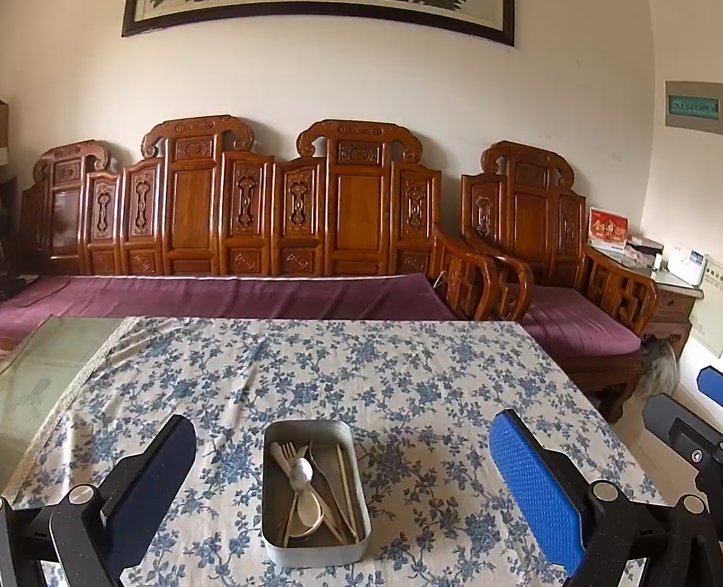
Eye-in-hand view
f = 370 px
I need to know if pixel (349, 470) is closer than 100 centimetres to the camera. Answer: Yes.
I need to know if pixel (603, 128) is closer than 70 centimetres to the camera. Answer: No.
I need to know if pixel (605, 547) is closer than 2.5 centimetres to the camera. Answer: No.
I need to know if pixel (252, 375) is closer than 90 centimetres to the camera. Answer: Yes.
I need to know if pixel (552, 147) is closer than 69 centimetres to the camera. Answer: No.
I need to know if pixel (347, 76) is closer than 300 centimetres to the camera. Answer: Yes.
please estimate depth for pixel (187, 390) Answer: 60.6 centimetres.
Taking depth into account, what's the distance between pixel (349, 470) and pixel (347, 76)? Answer: 147.2 centimetres.
